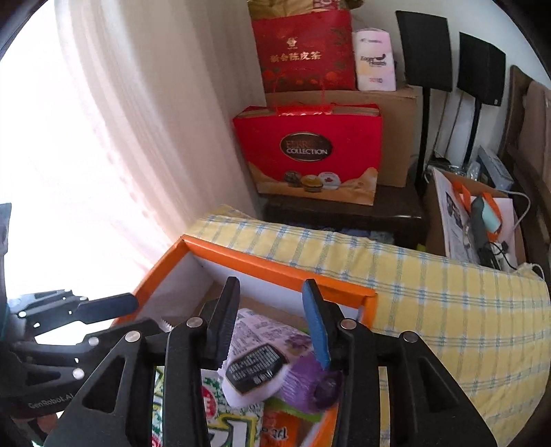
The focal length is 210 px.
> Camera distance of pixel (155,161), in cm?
roughly 24.8 cm
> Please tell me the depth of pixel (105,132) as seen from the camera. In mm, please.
roughly 168 mm
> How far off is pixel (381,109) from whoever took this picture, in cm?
roughly 36.8 cm
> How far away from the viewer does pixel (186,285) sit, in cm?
roughly 19.9 cm
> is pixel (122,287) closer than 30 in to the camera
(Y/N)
Y
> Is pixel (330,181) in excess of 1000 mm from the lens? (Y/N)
N
